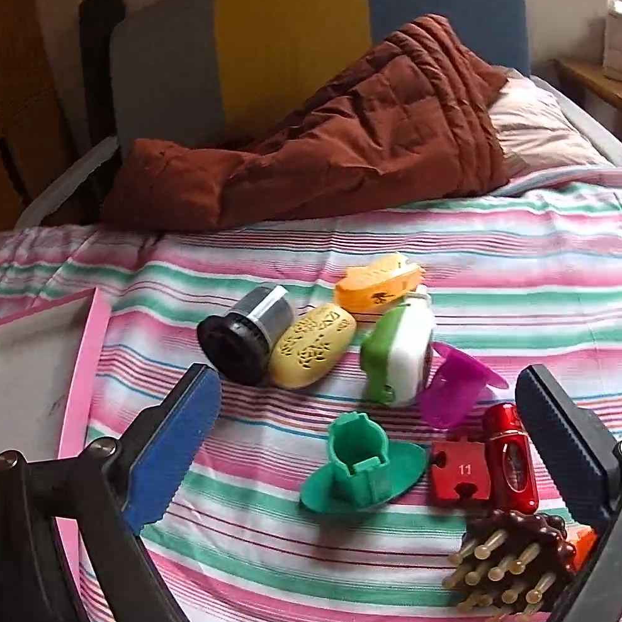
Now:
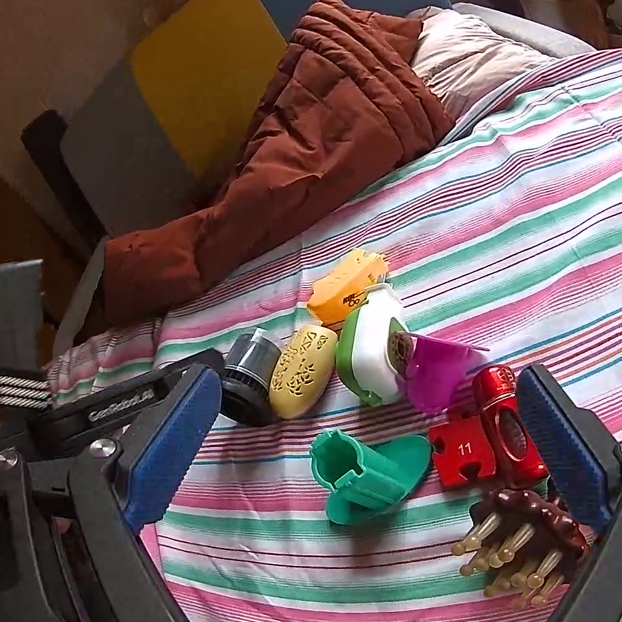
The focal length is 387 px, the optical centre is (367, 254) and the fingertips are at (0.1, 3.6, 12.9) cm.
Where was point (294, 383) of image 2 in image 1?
[305, 354]
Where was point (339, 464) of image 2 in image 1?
[360, 448]
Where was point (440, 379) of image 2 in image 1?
[457, 398]
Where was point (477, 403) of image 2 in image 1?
[485, 432]
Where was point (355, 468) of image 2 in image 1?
[379, 456]
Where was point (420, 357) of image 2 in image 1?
[445, 372]
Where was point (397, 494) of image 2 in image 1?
[384, 495]
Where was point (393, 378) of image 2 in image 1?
[416, 383]
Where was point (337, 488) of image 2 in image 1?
[354, 472]
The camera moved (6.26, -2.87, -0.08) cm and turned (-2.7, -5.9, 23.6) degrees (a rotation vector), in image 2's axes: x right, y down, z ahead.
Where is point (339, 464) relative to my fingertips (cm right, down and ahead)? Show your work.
Same point in image 1: (360, 448)
Lens distortion: large, but it has little effect on this depth
Without the rotation = (360, 448) rotated by (2.7, 5.9, -23.6) degrees = (473, 407)
Disparity in x = 473 − 339 = 134 px
Pixels from centre = 473 − 367 = 106 px
Depth = (focal length × move right − pixels from centre × move ahead) / disparity = (387 × 6.26 − 106 × (-0.08)) / 134 = (2422.62 − (-8.48)) / 134 = 2431.1 / 134 = 18.1 cm
Right of the camera ≈ -1.5 cm
Down from the camera ≈ 11.0 cm
Offset = (right, down, depth) − fingertips = (-1.5, 11.0, 18.1) − (0.1, 3.6, 12.9) = (-1.6, 7.4, 5.2) cm
Between the fingers? no
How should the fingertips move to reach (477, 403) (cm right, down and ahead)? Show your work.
Same point in image 1: (485, 432)
Lens distortion: too large to triangulate
Depth ≈ 20.2 cm
Right of the camera ≈ 6.2 cm
Down from the camera ≈ 8.4 cm
Offset = (right, down, depth) − fingertips = (6.2, 8.4, 20.2) − (0.1, 3.6, 12.9) = (6.1, 4.8, 7.3) cm
Between the fingers? no
